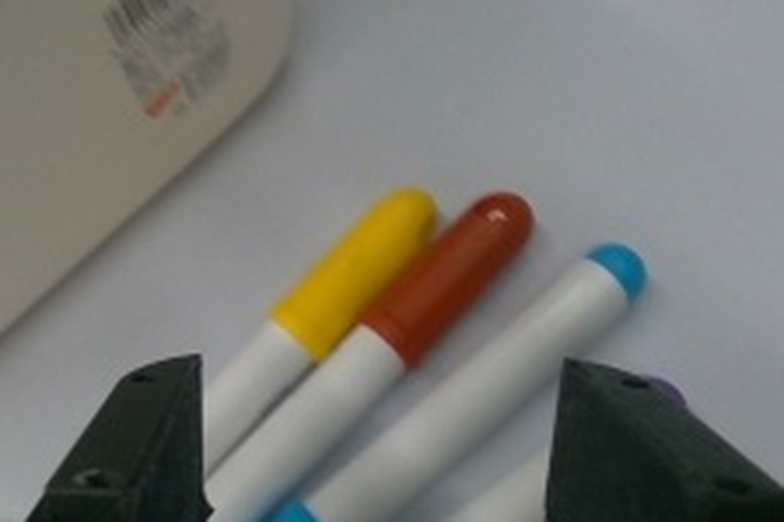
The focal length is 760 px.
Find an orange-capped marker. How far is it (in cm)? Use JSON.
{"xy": [421, 306], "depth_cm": 16.9}
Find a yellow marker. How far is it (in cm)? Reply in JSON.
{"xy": [313, 317], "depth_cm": 17.1}
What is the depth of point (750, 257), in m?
0.172
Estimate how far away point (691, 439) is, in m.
0.079
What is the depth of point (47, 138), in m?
0.157
